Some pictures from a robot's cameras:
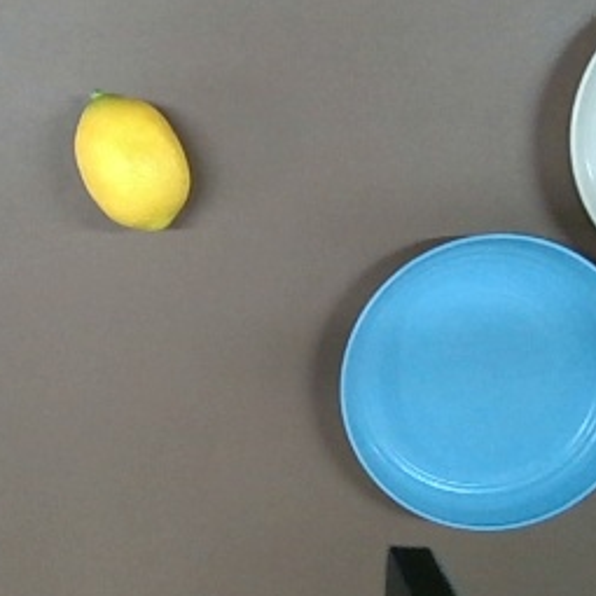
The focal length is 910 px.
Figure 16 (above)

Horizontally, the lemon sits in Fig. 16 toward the left.
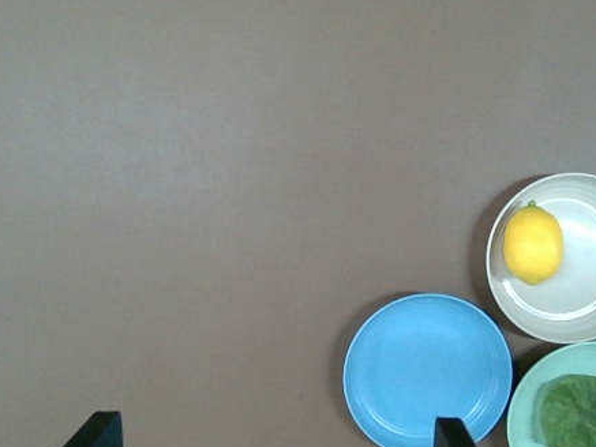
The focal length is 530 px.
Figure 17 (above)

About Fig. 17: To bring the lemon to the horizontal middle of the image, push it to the left.
